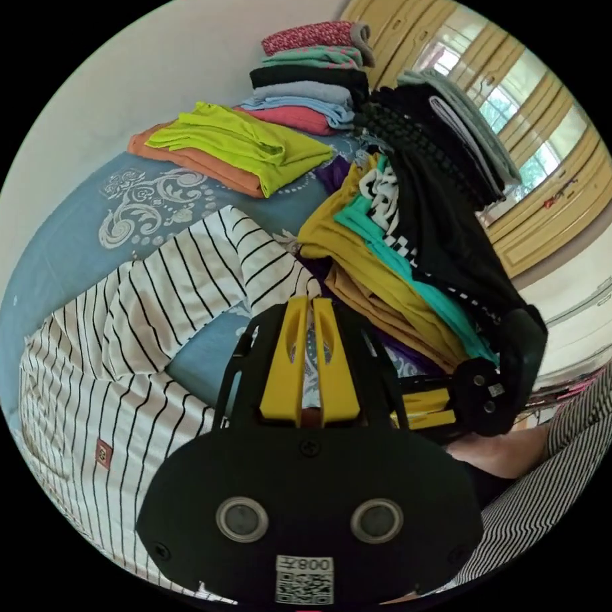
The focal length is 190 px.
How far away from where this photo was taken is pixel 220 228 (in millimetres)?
272

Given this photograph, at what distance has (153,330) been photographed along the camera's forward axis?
18.8cm

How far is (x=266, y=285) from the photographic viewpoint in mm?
216

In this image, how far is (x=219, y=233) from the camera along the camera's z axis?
0.275 metres

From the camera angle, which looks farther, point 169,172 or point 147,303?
point 169,172

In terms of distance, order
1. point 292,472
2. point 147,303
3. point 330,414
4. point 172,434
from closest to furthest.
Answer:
point 292,472 < point 330,414 < point 172,434 < point 147,303

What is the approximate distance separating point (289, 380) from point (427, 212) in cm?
21.8

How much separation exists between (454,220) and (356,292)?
16.9cm

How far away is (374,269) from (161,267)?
29.8cm

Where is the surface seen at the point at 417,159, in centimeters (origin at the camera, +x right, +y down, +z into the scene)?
(15.4, -20.5, 18.3)

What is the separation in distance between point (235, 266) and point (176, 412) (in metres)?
0.211

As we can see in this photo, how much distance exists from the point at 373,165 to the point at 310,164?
0.530 feet

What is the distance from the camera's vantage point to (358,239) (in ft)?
0.774

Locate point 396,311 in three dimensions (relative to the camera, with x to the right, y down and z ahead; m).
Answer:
(0.145, 0.009, 0.276)

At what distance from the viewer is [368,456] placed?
0.043m

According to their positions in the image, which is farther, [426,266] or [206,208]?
[206,208]

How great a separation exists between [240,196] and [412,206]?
0.311 meters

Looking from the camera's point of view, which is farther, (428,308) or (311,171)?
(311,171)

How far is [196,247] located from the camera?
9.76 inches

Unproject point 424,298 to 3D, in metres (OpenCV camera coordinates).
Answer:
(0.160, -0.010, 0.221)

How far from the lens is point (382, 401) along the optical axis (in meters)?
0.063

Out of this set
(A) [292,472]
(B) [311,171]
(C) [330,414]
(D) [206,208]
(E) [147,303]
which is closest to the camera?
(A) [292,472]

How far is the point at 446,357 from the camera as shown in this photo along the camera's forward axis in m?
0.267
